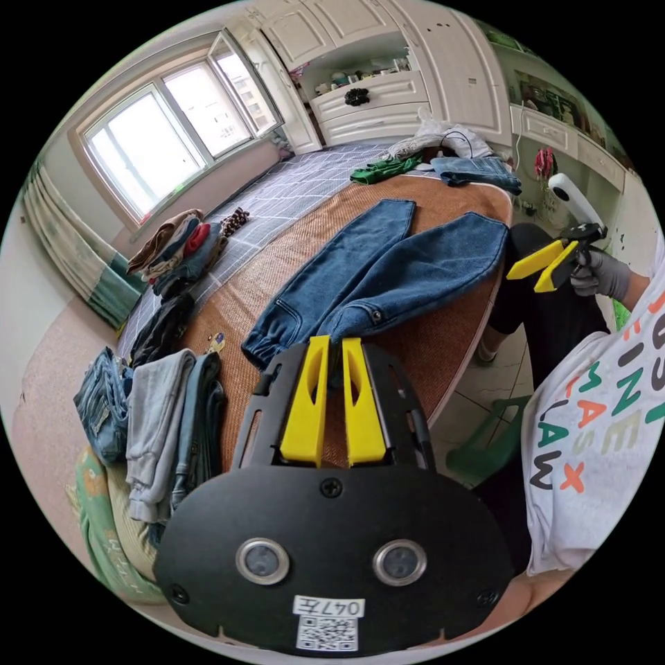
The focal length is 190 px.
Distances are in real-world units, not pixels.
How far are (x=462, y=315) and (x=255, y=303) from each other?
596 mm

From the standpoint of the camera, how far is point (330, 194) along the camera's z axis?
3.089 ft

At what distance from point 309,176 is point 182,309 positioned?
1460mm

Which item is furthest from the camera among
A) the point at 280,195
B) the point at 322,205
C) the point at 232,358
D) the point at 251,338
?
the point at 280,195

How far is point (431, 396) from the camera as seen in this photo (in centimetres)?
31.8

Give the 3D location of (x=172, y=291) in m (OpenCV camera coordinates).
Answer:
(-0.992, -0.284, 0.916)

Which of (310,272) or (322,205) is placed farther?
(322,205)

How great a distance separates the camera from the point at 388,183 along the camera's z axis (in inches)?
31.71

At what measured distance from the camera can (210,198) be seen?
1.864 m

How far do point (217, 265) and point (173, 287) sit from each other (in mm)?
333

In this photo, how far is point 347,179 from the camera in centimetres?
100.6

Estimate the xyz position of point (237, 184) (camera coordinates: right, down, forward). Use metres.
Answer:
(-1.353, -2.133, 2.002)

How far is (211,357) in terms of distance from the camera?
0.497 metres

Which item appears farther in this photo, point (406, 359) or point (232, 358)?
point (232, 358)

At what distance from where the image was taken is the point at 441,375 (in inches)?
13.06

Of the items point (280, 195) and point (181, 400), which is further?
point (280, 195)

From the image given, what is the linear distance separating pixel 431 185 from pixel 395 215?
382 mm

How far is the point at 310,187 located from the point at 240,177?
1839mm

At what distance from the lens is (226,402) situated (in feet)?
1.406

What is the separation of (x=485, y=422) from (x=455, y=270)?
790 mm

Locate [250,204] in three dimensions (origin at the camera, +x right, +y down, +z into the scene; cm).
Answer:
(-78.7, -124.4, 145.6)

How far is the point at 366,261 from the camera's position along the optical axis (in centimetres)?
51.6

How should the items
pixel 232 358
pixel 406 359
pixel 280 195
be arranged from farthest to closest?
1. pixel 280 195
2. pixel 232 358
3. pixel 406 359
